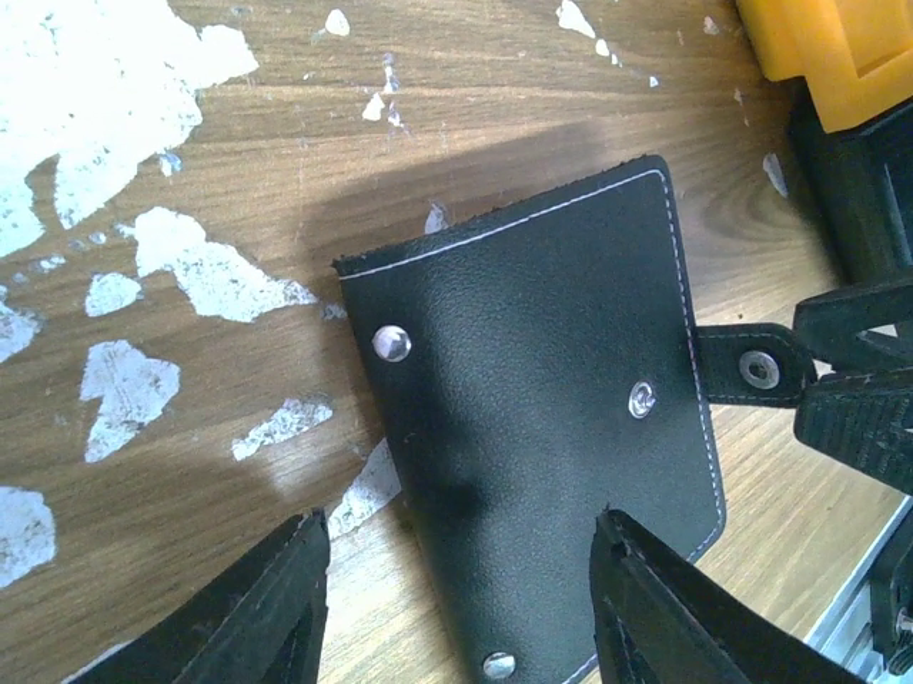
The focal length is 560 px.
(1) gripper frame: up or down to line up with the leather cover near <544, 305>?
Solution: up
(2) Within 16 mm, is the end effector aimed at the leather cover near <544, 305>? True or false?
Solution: false
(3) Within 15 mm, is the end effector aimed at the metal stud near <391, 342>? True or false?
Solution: false
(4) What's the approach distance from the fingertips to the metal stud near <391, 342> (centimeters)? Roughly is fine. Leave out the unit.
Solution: 2
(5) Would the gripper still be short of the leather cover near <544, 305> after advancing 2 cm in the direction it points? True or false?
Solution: true
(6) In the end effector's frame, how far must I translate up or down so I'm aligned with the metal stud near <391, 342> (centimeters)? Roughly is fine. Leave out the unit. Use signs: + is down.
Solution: -3
